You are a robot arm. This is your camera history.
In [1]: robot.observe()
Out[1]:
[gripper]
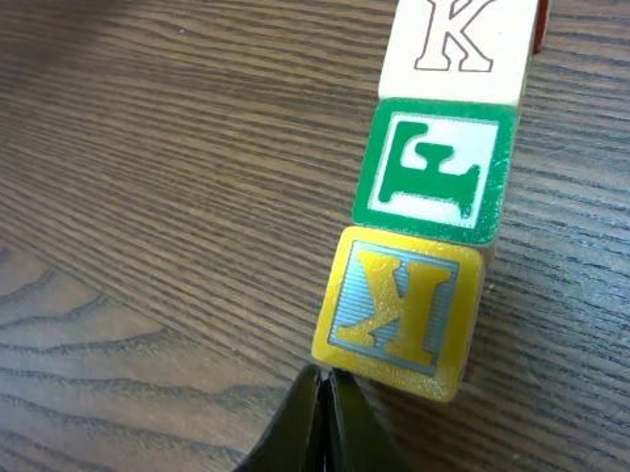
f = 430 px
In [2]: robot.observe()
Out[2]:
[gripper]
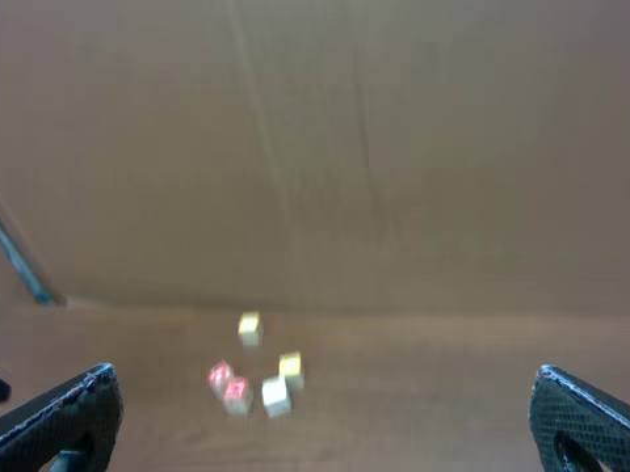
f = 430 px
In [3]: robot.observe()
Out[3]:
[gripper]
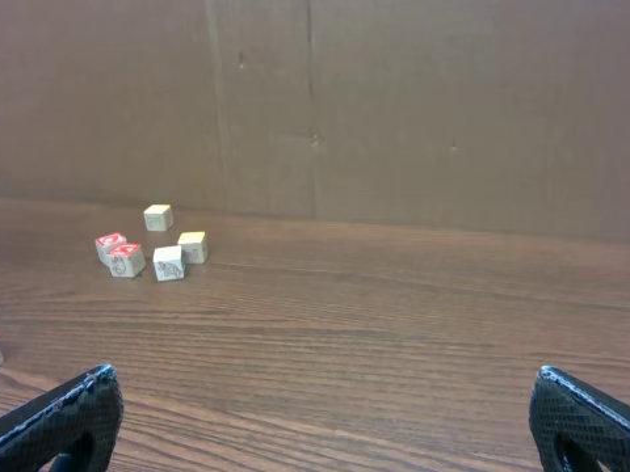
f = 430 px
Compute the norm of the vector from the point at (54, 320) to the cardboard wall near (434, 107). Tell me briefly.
They're about 50.1 centimetres apart.

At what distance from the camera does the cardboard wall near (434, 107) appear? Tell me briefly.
About 54.4 centimetres from the camera.

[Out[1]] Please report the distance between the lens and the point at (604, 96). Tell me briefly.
Maybe 10.5 centimetres.

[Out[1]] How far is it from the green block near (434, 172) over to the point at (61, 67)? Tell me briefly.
Somewhere around 18.5 centimetres.

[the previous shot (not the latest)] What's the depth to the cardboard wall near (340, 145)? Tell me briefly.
56.8 centimetres or so.

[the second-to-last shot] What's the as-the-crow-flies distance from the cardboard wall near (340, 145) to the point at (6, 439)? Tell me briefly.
53.3 centimetres

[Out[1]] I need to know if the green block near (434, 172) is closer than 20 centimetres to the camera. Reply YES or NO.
YES.

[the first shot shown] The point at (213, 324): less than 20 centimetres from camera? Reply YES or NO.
YES.

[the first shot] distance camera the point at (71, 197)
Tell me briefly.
17.2 centimetres, roughly.

